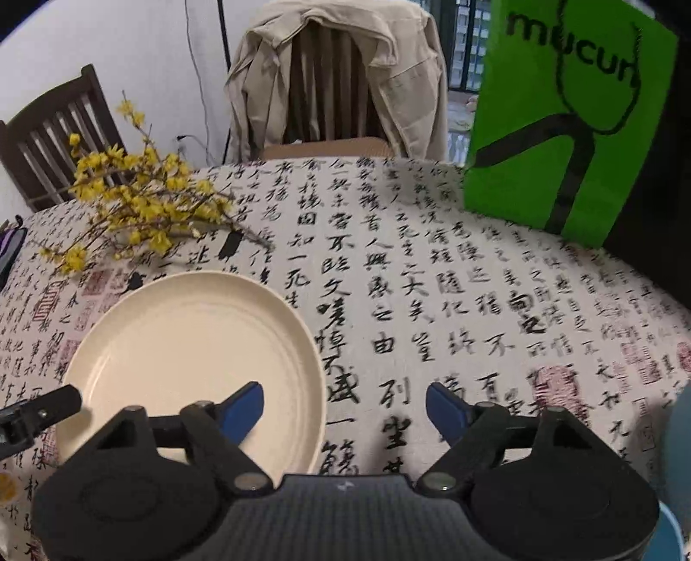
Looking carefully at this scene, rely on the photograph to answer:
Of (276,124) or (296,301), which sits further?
(276,124)

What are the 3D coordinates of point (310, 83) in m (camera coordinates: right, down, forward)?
(-0.108, -0.684, 0.777)

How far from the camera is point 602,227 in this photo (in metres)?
0.26

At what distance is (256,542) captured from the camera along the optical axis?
0.126ft

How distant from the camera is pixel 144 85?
824mm

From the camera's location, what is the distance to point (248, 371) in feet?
0.69

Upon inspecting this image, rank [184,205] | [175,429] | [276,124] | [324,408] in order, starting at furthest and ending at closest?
[276,124] > [184,205] > [324,408] > [175,429]

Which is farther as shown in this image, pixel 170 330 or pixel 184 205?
pixel 184 205

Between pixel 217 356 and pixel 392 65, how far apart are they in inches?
34.31

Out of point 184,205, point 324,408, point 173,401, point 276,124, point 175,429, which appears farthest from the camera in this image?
point 276,124

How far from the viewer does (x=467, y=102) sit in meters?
2.58

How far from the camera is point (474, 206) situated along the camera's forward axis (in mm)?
308

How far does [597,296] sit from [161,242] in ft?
1.34

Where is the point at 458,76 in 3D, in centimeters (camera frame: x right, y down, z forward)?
(117.2, -246.5, 253.2)

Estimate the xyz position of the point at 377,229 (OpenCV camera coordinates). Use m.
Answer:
(0.029, -0.077, 0.292)

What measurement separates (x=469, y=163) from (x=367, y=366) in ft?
0.77

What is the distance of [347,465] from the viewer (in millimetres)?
173

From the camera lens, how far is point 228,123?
132.2cm

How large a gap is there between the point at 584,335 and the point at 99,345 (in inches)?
15.79

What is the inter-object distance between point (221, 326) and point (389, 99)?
33.51 inches

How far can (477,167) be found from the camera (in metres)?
0.27

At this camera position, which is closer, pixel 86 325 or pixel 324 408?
pixel 324 408

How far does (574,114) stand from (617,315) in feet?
0.63
